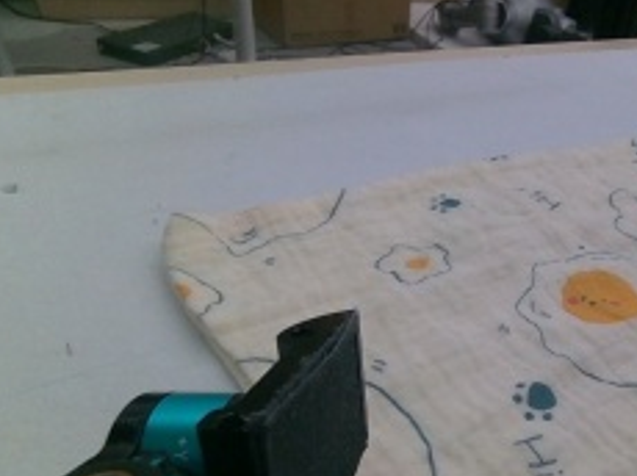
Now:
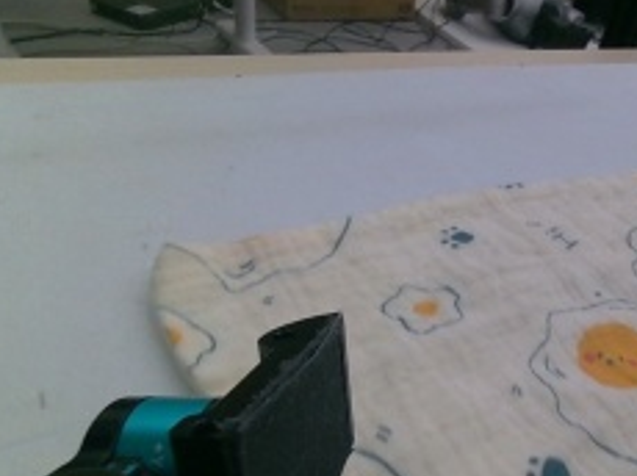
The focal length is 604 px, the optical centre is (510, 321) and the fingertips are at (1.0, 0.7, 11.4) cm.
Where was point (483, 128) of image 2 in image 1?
[469, 111]
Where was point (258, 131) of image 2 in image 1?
[257, 122]
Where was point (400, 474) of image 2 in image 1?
[394, 399]
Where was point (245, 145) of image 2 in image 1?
[244, 134]
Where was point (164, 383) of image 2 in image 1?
[179, 331]
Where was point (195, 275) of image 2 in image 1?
[202, 240]
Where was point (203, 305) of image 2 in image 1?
[211, 266]
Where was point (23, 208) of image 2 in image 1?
[44, 195]
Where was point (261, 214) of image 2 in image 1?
[261, 189]
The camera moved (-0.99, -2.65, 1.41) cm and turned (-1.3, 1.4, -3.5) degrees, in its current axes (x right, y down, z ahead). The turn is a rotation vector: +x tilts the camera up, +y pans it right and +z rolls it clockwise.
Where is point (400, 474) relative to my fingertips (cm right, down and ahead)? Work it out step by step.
In image 1: (394, 399)
Lens distortion: small
With the camera's turn undone = (394, 399) rotated by (1.3, -1.4, 3.5) degrees = (375, 378)
Disparity in y = 378 − 474 = -96 px
Pixels from centre = 378 − 321 = 57 px
Depth = (focal length × move down − pixels from centre × move ahead) / disparity = (604 × (-2.65) − 57 × 1.41) / (-96) = (-1600.6 − 80.37) / (-96) = -1680.97 / (-96) = 17.5 cm
Right of the camera = (x − centre x) × depth / focal length = (400 − 510) × 17.5 / 604 = -3.2 cm
Down from the camera = (y − centre y) × depth / focal length = (474 − 321) × 17.5 / 604 = 4.4 cm
Offset = (right, down, depth) − fingertips = (-3.2, 4.4, 17.5) − (1.0, 0.7, 11.4) = (-4.2, 3.7, 6.1) cm
Between the fingers? no
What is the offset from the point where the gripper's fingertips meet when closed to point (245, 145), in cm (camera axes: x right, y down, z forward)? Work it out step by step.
In image 1: (244, 134)
Lens distortion: small
With the camera's turn undone = (244, 134) rotated by (1.3, -1.4, 3.5) degrees = (237, 100)
Disparity in y = 100 − 145 = -45 px
Pixels from centre = 100 − 321 = -221 px
Depth = (focal length × move down − pixels from centre × move ahead) / disparity = (604 × (-2.65) − (-221) × 1.41) / (-45) = (-1600.6 − (-311.61)) / (-45) = -1288.99 / (-45) = 28.6 cm
Right of the camera = (x − centre x) × depth / focal length = (245 − 510) × 28.6 / 604 = -12.5 cm
Down from the camera = (y − centre y) × depth / focal length = (145 − 321) × 28.6 / 604 = -8.3 cm
Offset = (right, down, depth) − fingertips = (-12.5, -8.3, 28.6) − (1.0, 0.7, 11.4) = (-13.5, -9.0, 17.2) cm
Between the fingers? no
